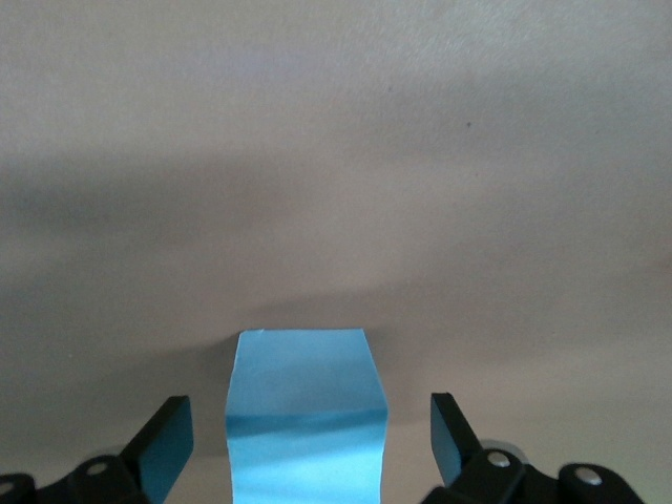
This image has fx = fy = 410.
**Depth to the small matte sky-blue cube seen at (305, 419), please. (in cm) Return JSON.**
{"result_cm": 14.4}

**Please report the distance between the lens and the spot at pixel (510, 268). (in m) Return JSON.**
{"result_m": 0.206}

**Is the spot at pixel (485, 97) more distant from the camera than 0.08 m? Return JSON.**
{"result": true}

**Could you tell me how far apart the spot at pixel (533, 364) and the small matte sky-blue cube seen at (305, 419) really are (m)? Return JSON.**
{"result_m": 0.149}

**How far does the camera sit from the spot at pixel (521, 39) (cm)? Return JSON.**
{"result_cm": 17.0}

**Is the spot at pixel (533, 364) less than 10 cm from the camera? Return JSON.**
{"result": false}

